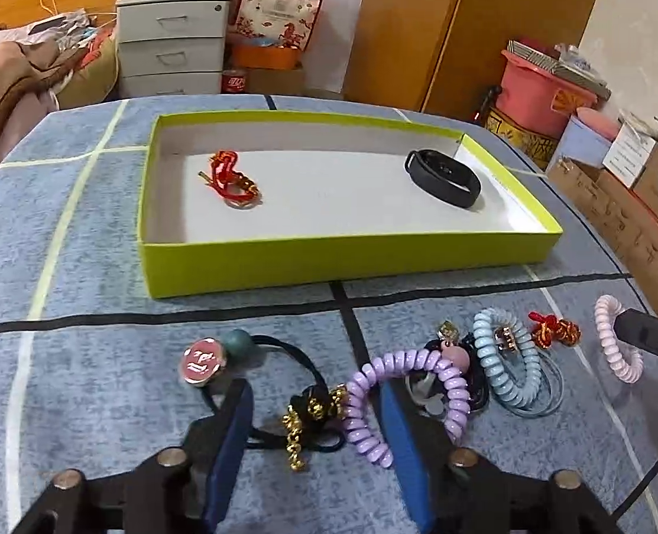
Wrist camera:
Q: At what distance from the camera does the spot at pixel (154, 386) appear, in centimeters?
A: 12.8 centimeters.
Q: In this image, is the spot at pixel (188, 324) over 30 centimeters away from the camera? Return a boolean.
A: False
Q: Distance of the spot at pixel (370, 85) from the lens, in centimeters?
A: 139.6 centimeters.
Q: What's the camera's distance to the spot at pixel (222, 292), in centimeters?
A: 16.8 centimeters.
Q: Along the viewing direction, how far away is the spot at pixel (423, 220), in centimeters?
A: 24.8 centimeters.
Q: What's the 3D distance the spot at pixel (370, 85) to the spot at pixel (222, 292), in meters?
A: 1.472 meters.
